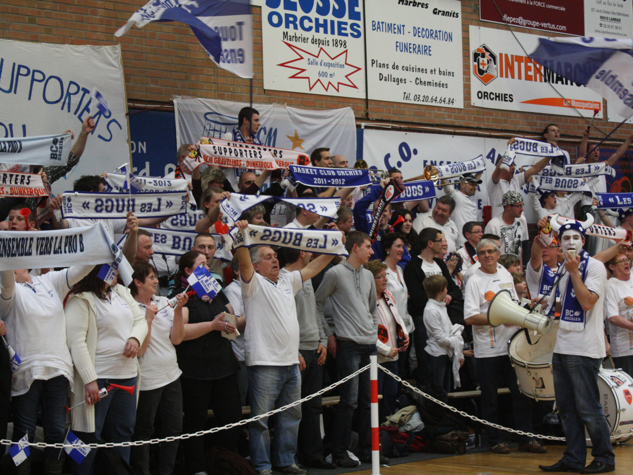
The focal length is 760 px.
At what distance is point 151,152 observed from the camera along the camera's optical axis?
10.3 m

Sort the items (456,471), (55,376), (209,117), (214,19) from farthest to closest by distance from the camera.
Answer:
(209,117) → (214,19) → (456,471) → (55,376)

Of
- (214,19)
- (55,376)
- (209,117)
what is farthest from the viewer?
(209,117)

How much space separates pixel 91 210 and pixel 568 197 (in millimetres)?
8351

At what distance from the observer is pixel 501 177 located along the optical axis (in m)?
12.1

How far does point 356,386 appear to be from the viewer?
24.0 feet

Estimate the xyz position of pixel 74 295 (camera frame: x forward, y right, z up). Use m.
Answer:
(5.99, -1.90, -0.45)

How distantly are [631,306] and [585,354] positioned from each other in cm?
267

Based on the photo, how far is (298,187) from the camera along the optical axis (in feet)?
30.0

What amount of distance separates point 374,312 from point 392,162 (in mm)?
5005

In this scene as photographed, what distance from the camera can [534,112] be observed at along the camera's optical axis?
14.0 meters

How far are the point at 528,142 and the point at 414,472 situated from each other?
641 centimetres

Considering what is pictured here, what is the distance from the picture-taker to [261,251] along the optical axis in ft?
23.0

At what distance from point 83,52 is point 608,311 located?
7321 mm

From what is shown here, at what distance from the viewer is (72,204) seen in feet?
22.9

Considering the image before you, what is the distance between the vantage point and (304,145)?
37.4ft

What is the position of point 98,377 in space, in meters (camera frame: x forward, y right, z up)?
(5.90, -1.68, -1.08)

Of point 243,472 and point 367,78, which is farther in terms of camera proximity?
point 367,78

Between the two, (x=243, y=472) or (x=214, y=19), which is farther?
(x=214, y=19)

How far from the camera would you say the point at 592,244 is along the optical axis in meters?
12.4

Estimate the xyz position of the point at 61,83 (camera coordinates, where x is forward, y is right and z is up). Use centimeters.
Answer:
(968, -322, 195)

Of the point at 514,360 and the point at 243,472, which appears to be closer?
the point at 243,472

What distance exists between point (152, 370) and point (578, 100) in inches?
426
